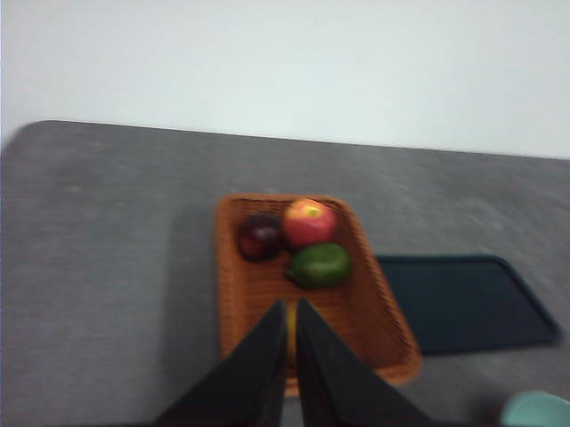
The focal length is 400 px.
What is the projected distance from the fingertips to the wicker basket located at x=359, y=307 along the approach direction?
A. 8.5 centimeters
B. 31.2 centimeters
C. 13.1 centimeters
D. 20.2 centimeters

B.

Looking at the image, how far left or right of the fingertips is the dark purple fruit located at x=260, y=240?
A. 4.0 centimeters to the right
B. 4.0 centimeters to the left

B.

How far apart sideways are the gripper tips and the wicker basket located at x=359, y=307, and in what direction?
A. 8.1 centimeters to the right
B. 8.1 centimeters to the left

A.

What is the projected distance from the fingertips to the dark purple fruit located at x=260, y=240 along the approach direction?
A. 74.1 centimeters
B. 35.8 centimeters

B.

